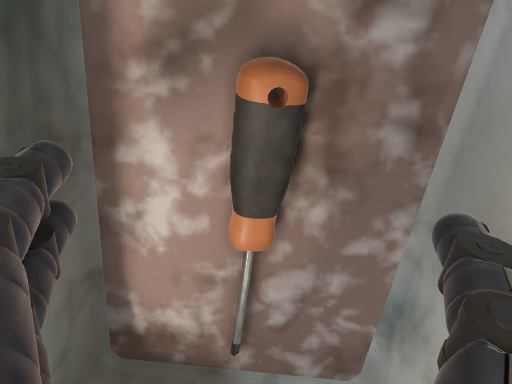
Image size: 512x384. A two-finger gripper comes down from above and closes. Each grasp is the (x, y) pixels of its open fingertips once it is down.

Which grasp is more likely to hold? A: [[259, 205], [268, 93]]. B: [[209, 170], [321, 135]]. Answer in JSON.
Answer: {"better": "B", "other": "too_narrow"}

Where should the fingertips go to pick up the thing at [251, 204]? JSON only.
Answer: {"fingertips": [[210, 150], [311, 166]]}

